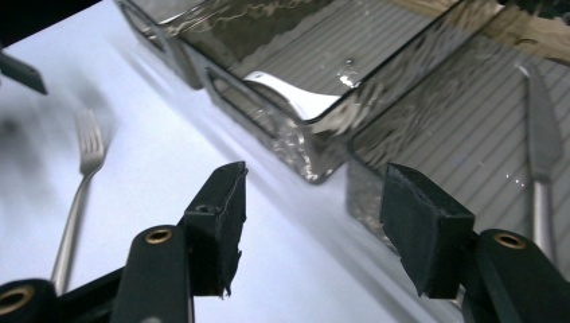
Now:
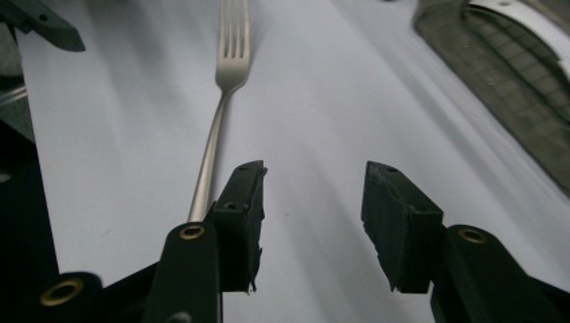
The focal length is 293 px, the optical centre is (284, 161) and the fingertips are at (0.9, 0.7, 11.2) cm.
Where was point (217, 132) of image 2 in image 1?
[77, 206]
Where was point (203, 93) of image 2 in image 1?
[70, 182]
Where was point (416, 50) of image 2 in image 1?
[220, 120]
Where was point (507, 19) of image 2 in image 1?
[263, 86]
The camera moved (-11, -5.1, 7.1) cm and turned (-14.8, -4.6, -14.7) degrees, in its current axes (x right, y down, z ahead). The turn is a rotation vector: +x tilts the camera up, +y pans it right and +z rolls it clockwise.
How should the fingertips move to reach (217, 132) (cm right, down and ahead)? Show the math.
Same point in image 1: (77, 206)
Lens distortion: small
With the camera's turn undone = (77, 206) rotated by (14.8, 4.6, 14.7) degrees = (112, 81)
Disparity in x = 112 - 217 = -105 px
Pixels from centre = 112 - 284 = -172 px
Depth = (focal length * move right - pixels from centre * move ahead) / disparity = (293 * (-11) - (-172) * 7.1) / (-105) = (-3223 - (-1221.2)) / (-105) = -2001.8 / (-105) = 19.1 cm
Right of the camera = (x - centre x) * depth / focal length = (217 - 284) * 19.1 / 293 = -4.4 cm
Down from the camera = (y - centre y) * depth / focal length = (132 - 161) * 19.1 / 293 = -1.9 cm
From the fingertips = (right, down, depth) - fingertips = (-4.4, -1.9, 19.1) - (0.9, 0.7, 11.2) = (-5.3, -2.6, 7.9) cm
Between the fingers? no
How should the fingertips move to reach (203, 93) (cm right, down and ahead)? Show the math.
Same point in image 1: (70, 182)
Lens distortion: small
With the camera's turn undone = (70, 182) rotated by (14.8, 4.6, 14.7) degrees = (108, 56)
Disparity in x = 108 - 203 = -95 px
Pixels from centre = 108 - 284 = -176 px
Depth = (focal length * move right - pixels from centre * move ahead) / disparity = (293 * (-11) - (-176) * 7.1) / (-95) = (-3223 - (-1249.6)) / (-95) = -1973.4 / (-95) = 20.8 cm
Right of the camera = (x - centre x) * depth / focal length = (203 - 284) * 20.8 / 293 = -5.8 cm
Down from the camera = (y - centre y) * depth / focal length = (93 - 161) * 20.8 / 293 = -4.8 cm
From the fingertips = (right, down, depth) - fingertips = (-5.8, -4.8, 20.8) - (0.9, 0.7, 11.2) = (-6.7, -5.5, 9.6) cm
Between the fingers? no
